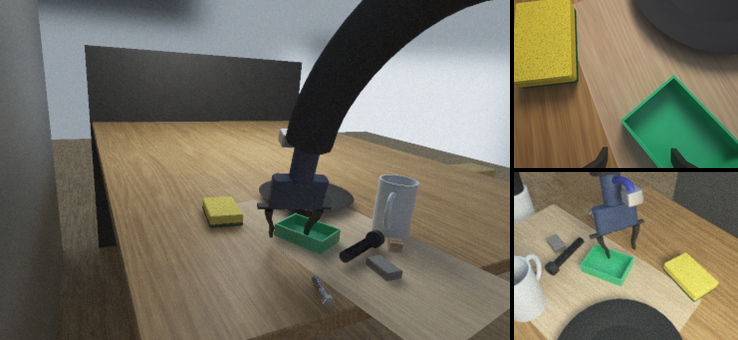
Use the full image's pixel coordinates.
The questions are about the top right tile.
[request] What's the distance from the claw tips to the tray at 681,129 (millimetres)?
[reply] I'd put it at 53 mm.
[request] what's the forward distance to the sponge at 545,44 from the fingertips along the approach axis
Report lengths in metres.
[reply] 0.025 m or so.
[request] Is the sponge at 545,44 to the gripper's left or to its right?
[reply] Left!
